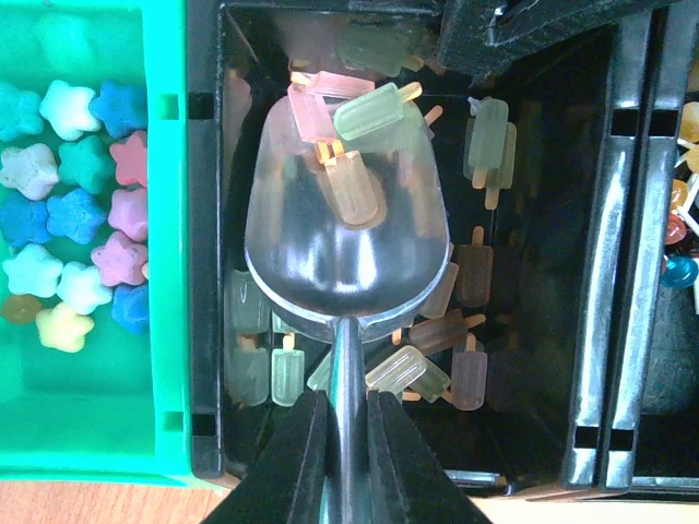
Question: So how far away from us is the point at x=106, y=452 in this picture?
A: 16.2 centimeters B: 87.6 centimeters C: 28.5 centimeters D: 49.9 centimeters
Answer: A

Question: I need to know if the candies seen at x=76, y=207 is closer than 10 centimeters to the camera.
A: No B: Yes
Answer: A

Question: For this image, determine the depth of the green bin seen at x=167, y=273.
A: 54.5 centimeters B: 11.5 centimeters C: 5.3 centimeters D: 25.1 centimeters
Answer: B

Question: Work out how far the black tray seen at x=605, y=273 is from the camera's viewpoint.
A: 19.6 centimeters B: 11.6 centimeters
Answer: B

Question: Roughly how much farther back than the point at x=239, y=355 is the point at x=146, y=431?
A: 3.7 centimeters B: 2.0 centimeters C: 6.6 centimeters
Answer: A

